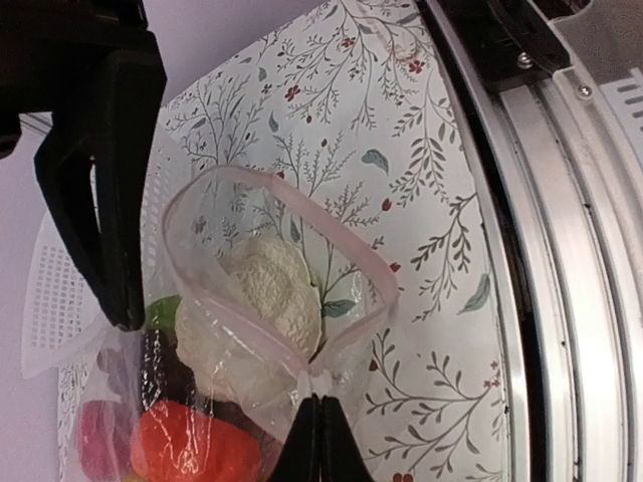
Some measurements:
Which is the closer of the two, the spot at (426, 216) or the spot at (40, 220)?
The spot at (426, 216).
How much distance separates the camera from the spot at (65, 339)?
15.4 inches.
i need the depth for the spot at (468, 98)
8.4 inches.
